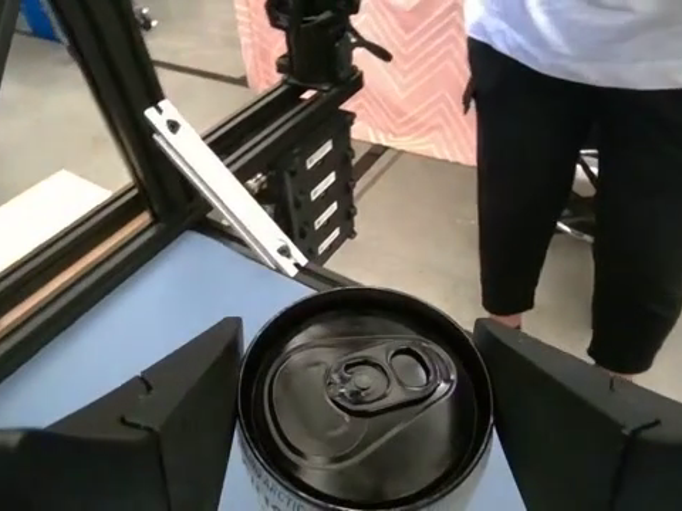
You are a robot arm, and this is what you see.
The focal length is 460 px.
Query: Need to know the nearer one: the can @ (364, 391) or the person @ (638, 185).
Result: The can is the nearer one.
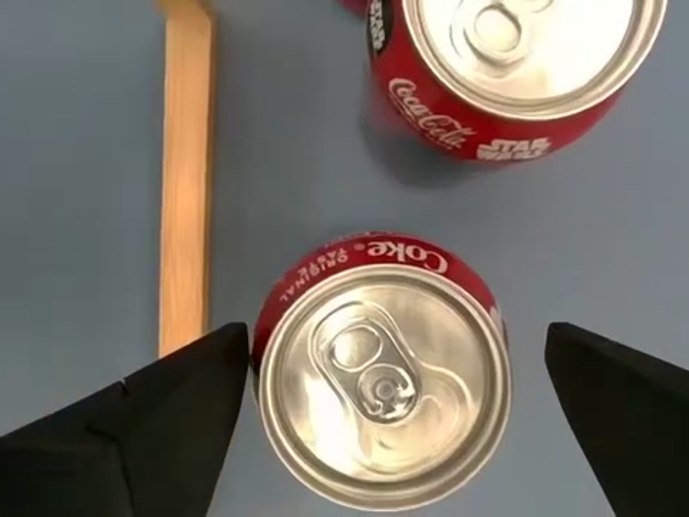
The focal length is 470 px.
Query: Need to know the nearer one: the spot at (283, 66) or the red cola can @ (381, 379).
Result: The red cola can @ (381, 379) is the nearer one.
